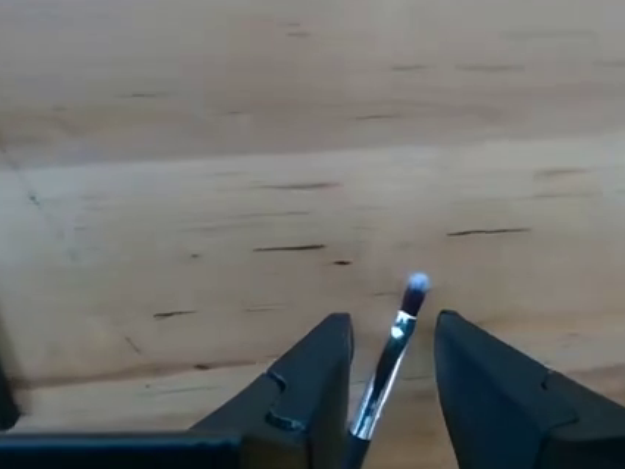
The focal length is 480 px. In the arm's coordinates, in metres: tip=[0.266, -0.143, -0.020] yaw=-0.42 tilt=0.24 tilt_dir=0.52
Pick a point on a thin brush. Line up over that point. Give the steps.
Thin brush: pixel (418, 285)
Going straight down, the gripper lands at: (400, 328)
Error right in the picture ≈ 0.004 m
Error up in the picture ≈ 0.011 m
Picture right, in the arm's axes = (cos(yaw), sin(yaw)) = (cos(-0.42), sin(-0.42)) = (0.913, -0.408)
Picture up, in the arm's axes = (-sin(yaw), cos(yaw)) = (0.408, 0.913)
Move = error right × picture right + error up × picture up = 0.004 × (0.913, -0.408) + 0.011 × (0.408, 0.913) = (0.008, 0.008) m
Target = tip + move = (0.266, -0.143) + (0.008, 0.008) = (0.274, -0.135) m
Length of the move = √(0.008² + 0.008²) = 0.011 m
Lined up to begin with (within 0.02 m)? 0.011 < 0.02, so yes
